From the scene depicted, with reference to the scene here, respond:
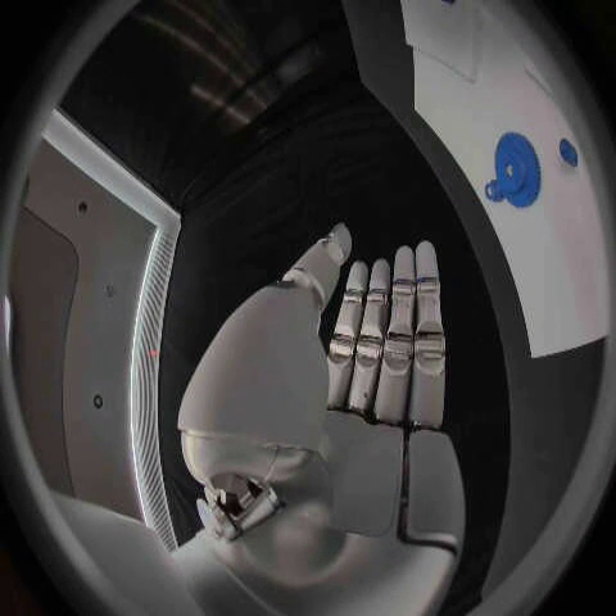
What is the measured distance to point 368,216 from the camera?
2.103 ft

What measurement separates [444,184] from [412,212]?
16.27 inches

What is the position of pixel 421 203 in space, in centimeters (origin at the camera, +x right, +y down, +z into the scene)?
(44.9, -34.1, 56.2)

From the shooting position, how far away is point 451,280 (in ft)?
1.575

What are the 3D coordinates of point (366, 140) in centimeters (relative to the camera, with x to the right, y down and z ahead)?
(29.1, -70.1, 70.6)

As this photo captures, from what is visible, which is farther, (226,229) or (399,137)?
(226,229)

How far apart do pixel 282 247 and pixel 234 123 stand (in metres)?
0.855

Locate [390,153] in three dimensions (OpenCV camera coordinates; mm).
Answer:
(385, -597, 645)

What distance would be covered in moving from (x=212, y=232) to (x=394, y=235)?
113.1 centimetres

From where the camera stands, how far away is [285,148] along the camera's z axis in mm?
918

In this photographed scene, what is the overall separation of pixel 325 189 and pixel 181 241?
1.339 metres

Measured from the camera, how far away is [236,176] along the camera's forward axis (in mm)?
1072

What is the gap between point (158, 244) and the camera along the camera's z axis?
3.756 ft

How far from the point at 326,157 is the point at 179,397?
1.510 m

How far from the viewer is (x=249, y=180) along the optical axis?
99.5cm

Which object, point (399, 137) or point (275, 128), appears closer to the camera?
point (399, 137)

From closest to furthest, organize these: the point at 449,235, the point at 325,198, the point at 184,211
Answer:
the point at 449,235
the point at 325,198
the point at 184,211

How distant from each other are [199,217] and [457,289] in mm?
1701

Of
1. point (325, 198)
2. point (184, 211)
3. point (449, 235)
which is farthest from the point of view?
point (184, 211)

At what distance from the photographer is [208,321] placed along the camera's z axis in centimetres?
90.9

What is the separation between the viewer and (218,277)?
0.933 metres

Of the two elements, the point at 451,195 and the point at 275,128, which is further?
the point at 275,128

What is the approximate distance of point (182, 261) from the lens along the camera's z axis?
3.862 ft
